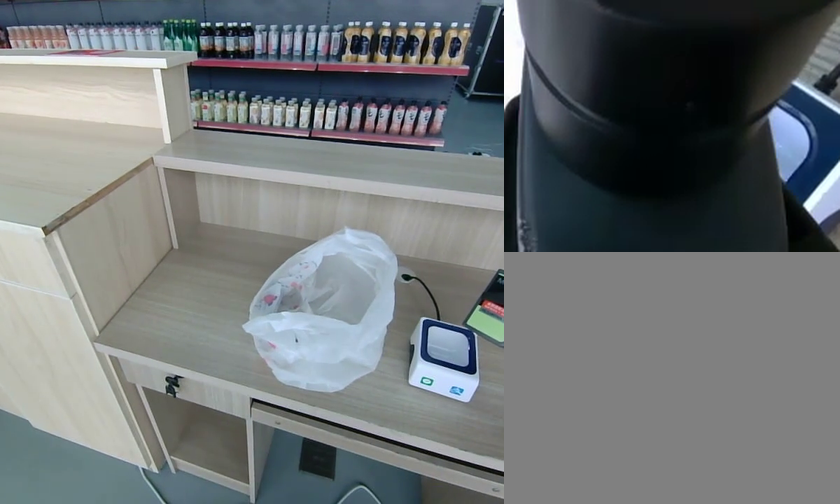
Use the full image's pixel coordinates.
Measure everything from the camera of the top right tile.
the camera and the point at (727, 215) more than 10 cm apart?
no
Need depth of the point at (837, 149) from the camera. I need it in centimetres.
roughly 19.9 cm
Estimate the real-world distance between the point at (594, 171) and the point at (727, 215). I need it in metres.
roughly 0.021 m
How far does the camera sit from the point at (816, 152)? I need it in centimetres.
roughly 20.3 cm
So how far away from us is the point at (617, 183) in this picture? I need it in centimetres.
roughly 6.7 cm
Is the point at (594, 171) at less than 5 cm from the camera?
no
